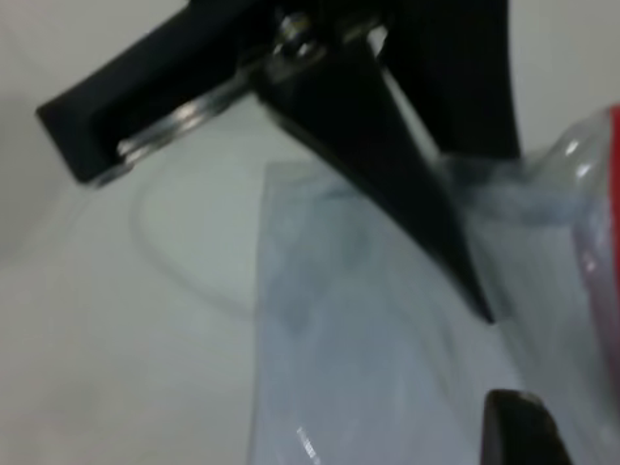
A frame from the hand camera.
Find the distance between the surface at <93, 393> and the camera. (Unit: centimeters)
38.2 centimeters

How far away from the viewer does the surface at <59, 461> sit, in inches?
14.7 inches

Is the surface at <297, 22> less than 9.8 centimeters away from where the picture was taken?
No

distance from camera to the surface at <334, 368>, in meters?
0.339 meters

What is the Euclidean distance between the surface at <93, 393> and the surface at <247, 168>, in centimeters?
13.3 centimeters

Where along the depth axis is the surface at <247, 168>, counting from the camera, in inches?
16.0 inches

